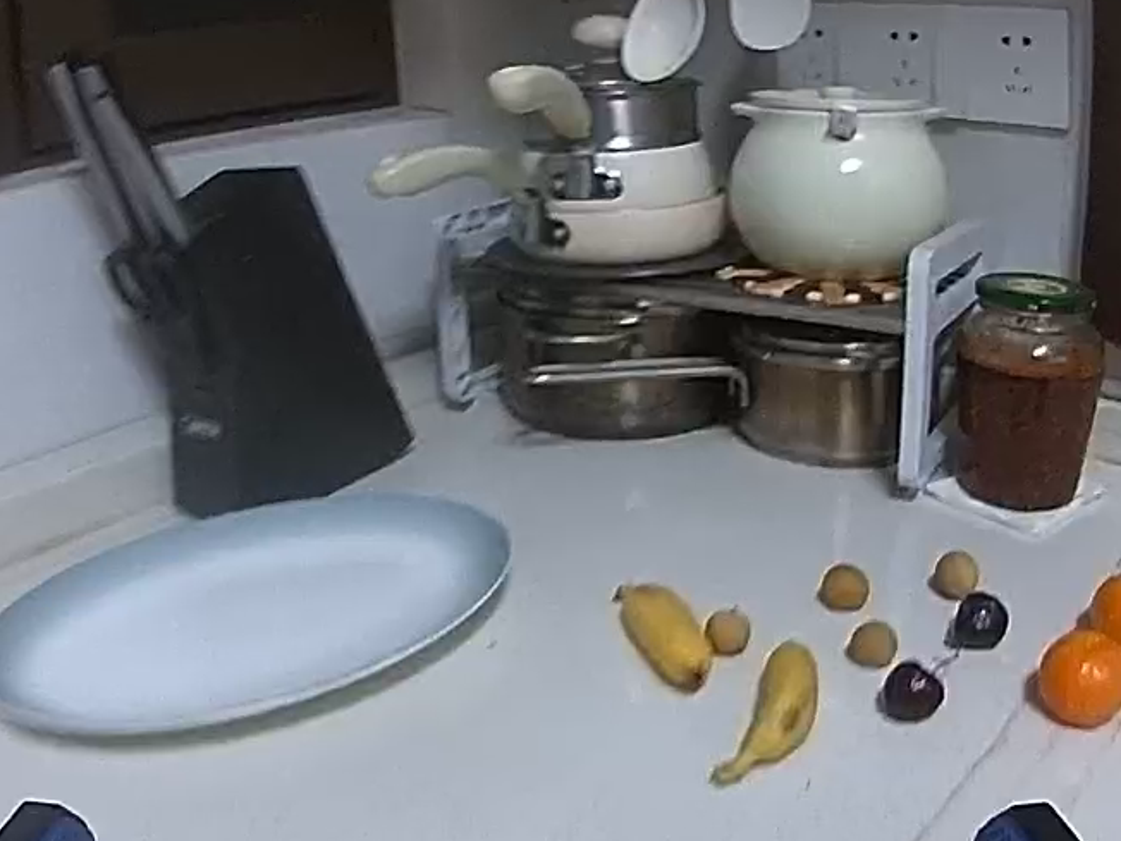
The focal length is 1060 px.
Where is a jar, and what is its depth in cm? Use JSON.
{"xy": [1029, 346], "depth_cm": 61.4}
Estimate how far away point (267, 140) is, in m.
0.766
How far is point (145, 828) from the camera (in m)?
0.422
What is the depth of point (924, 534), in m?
0.644
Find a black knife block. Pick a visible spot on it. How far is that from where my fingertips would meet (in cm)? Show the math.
Where the fingertips would meet: at (531, 783), depth ≈ 13.1 cm
Black knife block: at (284, 401), depth ≈ 69.8 cm
Forward = object depth - fingertip depth = 69.8 - 13.1 = 56.7 cm
Right of the fingertips ≈ -16.7 cm
Down from the fingertips ≈ -10.7 cm
Total distance = sqrt(forward^2 + right^2 + down^2) = sqrt(56.7^2 + (-16.7)^2 + (-10.7)^2) = 60.1 cm
